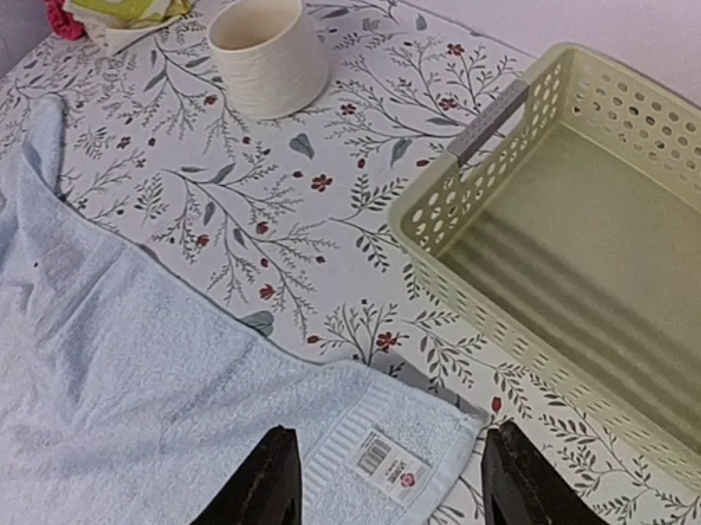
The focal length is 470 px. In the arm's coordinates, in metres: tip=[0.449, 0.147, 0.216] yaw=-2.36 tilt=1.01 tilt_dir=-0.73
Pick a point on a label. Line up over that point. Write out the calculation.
Label: pixel (381, 460)
Going straight down, the gripper lands at: (423, 462)
Error right in the picture ≈ -0.027 m
Error up in the picture ≈ 0.003 m
Picture right, in the arm's axes = (cos(yaw), sin(yaw)) = (cos(-2.36), sin(-2.36)) = (-0.710, -0.704)
Picture up, in the arm's axes = (-sin(yaw), cos(yaw)) = (0.704, -0.710)
Move = error right × picture right + error up × picture up = -0.027 × (-0.710, -0.704) + 0.003 × (0.704, -0.710) = (0.021, 0.017) m
Goal = tip + move = (0.449, 0.147) + (0.021, 0.017) = (0.470, 0.164) m
Length of the move = √(0.021² + 0.017²) = 0.027 m
Lined up before the move (within 0.02 m)? 0.027 ≥ 0.02, so no
